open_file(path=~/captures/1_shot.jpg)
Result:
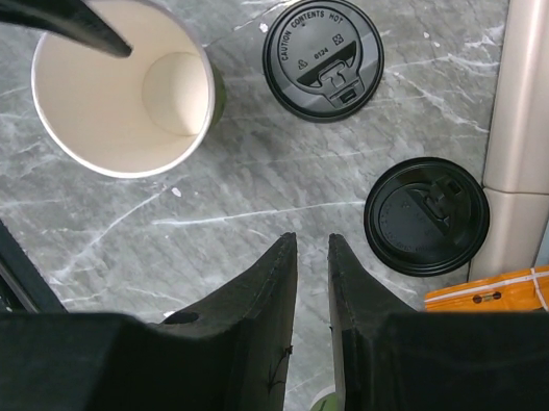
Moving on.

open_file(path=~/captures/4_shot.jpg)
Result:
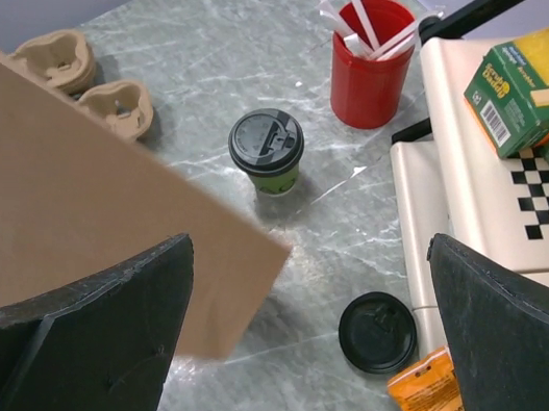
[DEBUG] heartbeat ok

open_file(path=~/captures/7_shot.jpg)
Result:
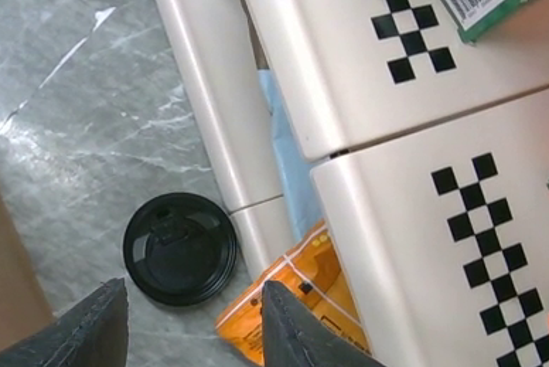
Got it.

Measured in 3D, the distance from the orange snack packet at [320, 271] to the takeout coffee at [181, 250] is 114 millimeters.
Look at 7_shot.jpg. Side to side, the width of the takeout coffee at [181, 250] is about 95 millimeters.
